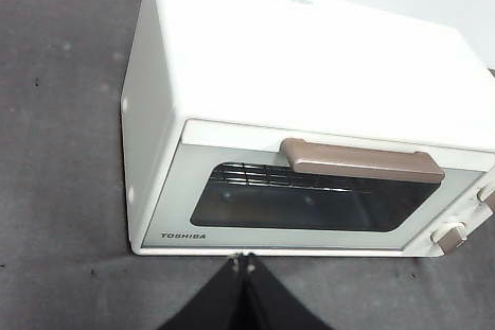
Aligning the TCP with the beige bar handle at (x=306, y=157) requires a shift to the right.
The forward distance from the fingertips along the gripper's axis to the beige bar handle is 0.212 m.
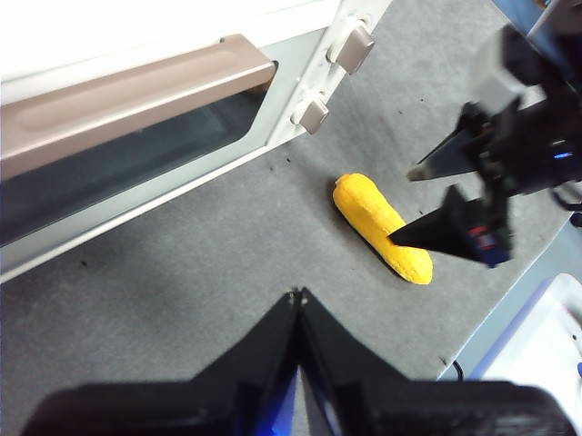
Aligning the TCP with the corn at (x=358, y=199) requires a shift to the right.
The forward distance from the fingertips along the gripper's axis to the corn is 0.277 m.
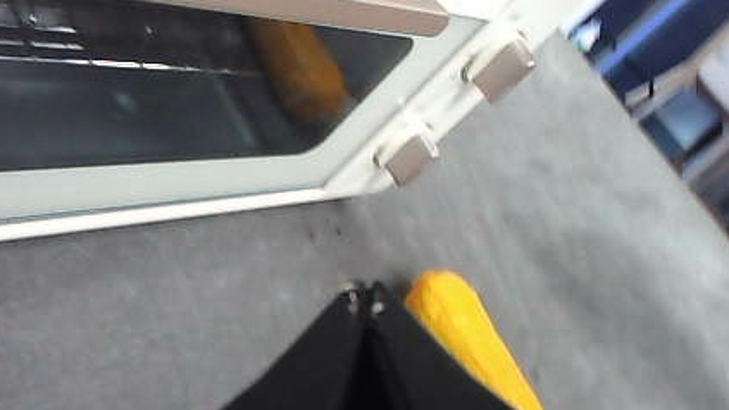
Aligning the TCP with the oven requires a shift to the left.
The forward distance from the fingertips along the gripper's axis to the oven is 0.275 m.
